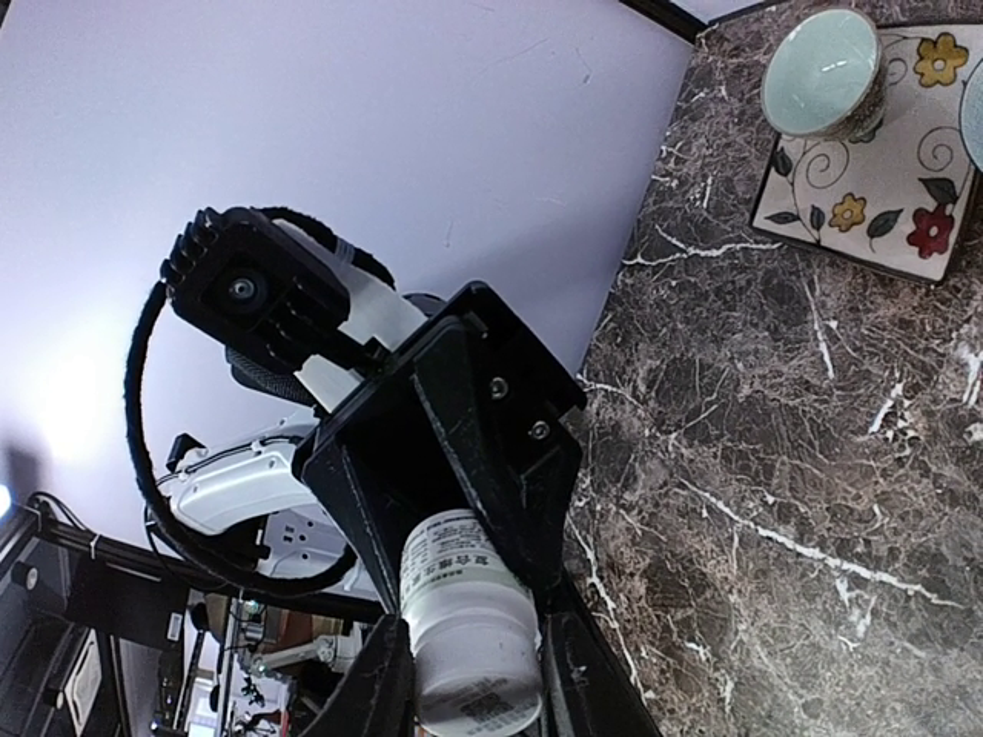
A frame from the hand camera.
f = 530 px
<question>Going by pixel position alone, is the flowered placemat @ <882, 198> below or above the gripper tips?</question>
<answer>above</answer>
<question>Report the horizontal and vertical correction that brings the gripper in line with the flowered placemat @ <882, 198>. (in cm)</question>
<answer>29.0 to the right and 7.4 up</answer>
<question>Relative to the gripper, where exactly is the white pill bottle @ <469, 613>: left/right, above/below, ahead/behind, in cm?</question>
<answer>0.2 to the left, 0.4 up and 0.3 forward</answer>
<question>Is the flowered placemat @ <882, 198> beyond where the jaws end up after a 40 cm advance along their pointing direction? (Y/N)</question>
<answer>N</answer>
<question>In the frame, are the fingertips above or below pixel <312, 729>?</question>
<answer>above</answer>
